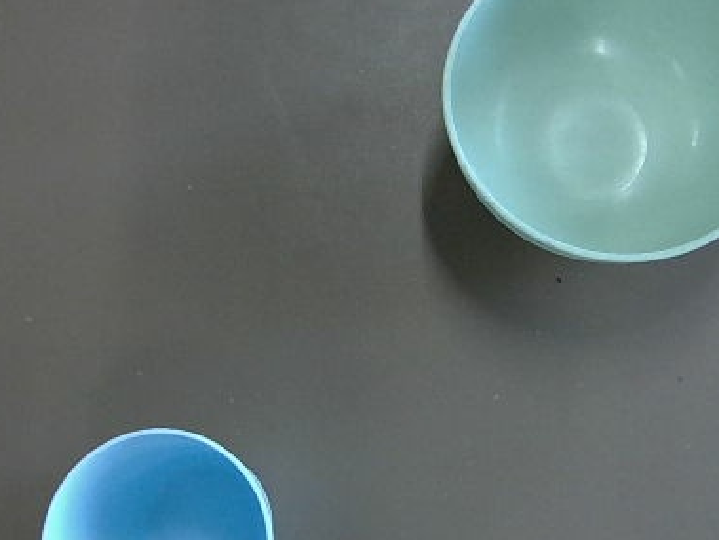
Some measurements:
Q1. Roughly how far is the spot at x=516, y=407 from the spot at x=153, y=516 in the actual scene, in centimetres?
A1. 16.0 cm

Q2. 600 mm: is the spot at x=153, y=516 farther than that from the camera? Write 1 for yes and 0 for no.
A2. 0

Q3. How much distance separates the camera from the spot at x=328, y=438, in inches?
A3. 14.8 in

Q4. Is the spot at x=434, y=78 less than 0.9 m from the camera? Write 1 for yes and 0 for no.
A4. 1

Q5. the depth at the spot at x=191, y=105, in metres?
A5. 0.409 m

